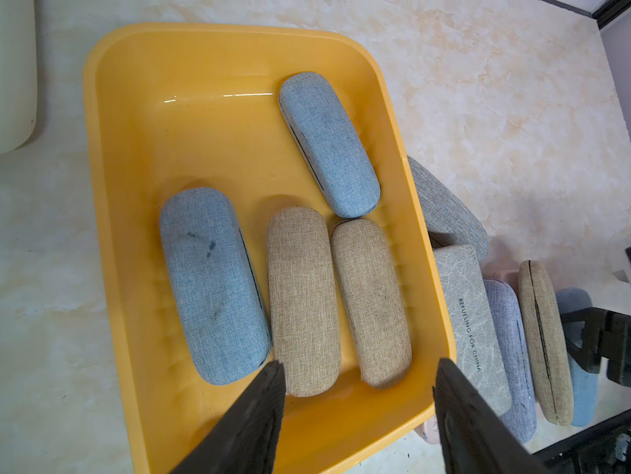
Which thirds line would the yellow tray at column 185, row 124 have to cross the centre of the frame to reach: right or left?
right
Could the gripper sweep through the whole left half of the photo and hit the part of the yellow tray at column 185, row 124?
yes
